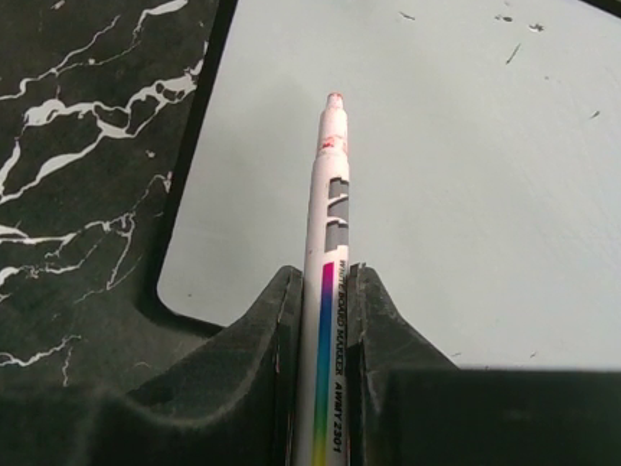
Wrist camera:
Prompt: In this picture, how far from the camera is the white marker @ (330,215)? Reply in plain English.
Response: Roughly 148 mm.

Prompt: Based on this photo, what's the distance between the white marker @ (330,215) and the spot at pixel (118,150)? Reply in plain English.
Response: ~224 mm

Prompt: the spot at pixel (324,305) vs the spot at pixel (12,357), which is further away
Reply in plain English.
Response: That would be the spot at pixel (12,357).

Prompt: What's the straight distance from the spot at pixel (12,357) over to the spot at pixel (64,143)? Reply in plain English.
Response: Roughly 109 mm.

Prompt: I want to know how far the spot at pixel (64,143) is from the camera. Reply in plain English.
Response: Looks like 335 mm.

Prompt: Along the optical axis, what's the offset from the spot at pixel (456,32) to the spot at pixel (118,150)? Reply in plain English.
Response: I'd say 125 mm.

